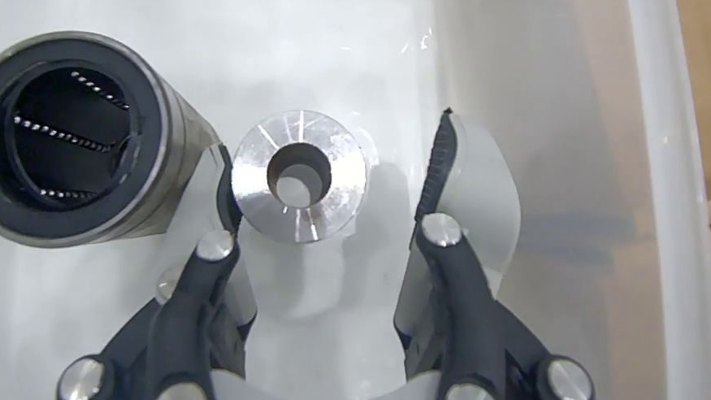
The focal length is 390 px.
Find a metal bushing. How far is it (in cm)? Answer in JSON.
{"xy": [71, 145], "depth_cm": 11.7}
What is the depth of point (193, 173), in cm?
10.9
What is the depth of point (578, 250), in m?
0.093
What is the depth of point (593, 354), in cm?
9.0
